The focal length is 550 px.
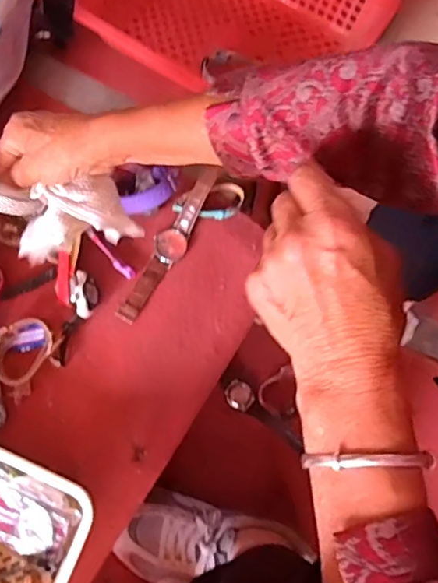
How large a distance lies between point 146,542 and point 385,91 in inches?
21.80

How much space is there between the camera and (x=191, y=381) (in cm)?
59.3

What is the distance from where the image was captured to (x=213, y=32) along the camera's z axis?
2.213 ft

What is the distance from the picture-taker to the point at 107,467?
56.4 cm

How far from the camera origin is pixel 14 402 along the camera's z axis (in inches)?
21.37

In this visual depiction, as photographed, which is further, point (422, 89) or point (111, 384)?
point (111, 384)

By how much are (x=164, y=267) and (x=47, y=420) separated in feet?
0.643

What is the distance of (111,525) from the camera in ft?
1.913

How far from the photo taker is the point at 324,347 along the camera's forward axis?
27.9 centimetres

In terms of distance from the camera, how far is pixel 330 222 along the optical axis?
10.55 inches

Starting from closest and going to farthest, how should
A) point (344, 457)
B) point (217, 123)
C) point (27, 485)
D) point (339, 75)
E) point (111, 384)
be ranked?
point (344, 457)
point (339, 75)
point (217, 123)
point (27, 485)
point (111, 384)

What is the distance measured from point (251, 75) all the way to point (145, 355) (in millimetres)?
329

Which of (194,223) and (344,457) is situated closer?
(344,457)

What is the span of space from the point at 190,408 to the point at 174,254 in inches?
6.45

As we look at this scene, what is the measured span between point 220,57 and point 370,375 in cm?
49.7

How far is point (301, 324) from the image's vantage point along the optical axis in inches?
11.23

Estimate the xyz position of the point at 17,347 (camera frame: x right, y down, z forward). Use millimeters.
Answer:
(-208, 56, 559)

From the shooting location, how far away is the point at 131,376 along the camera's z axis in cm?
57.5

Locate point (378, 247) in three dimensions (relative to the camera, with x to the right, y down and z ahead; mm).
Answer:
(79, -23, 280)

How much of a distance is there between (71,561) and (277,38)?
61.7 cm

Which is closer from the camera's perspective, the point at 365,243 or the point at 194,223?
the point at 365,243

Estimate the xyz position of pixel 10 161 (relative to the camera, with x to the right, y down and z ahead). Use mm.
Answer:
(-172, -108, 432)

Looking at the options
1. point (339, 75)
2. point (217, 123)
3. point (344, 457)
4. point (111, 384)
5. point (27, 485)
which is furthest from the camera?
point (111, 384)
